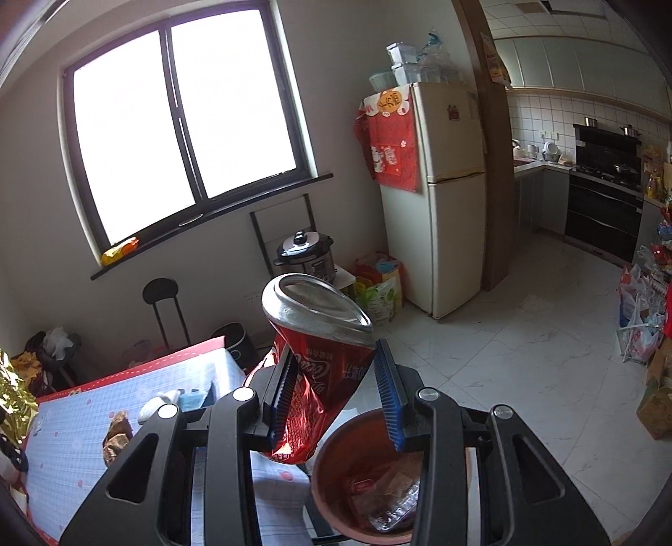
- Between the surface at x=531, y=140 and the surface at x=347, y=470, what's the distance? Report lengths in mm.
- approx 3664 mm
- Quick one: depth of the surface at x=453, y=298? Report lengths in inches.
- The surface at x=453, y=298 sits about 59.9 in away.
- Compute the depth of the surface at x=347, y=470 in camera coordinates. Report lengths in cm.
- 40.9 cm.
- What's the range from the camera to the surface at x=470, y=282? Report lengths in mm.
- It's roughly 1547 mm from the lens.
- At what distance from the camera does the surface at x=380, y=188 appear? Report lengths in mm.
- Somewhere near 1529 mm.
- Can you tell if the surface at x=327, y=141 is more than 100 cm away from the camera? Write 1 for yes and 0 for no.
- 1
